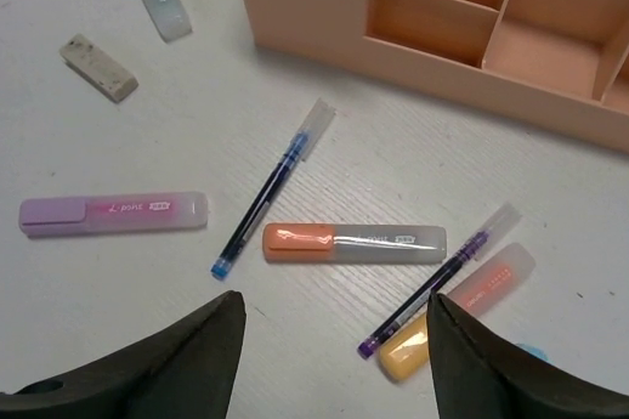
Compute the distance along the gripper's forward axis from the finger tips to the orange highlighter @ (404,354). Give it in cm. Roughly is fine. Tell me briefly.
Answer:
Estimated 5 centimetres.
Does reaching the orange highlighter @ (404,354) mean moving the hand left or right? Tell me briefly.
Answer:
Confirmed: right.
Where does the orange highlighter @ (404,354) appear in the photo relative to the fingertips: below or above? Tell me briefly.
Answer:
The orange highlighter @ (404,354) appears below the fingertips in the photo.
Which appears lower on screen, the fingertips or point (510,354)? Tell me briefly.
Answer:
In the image, point (510,354) appears lower than the fingertips.
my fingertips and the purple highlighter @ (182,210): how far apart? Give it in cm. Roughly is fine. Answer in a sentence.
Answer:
Distance is 19 centimetres.
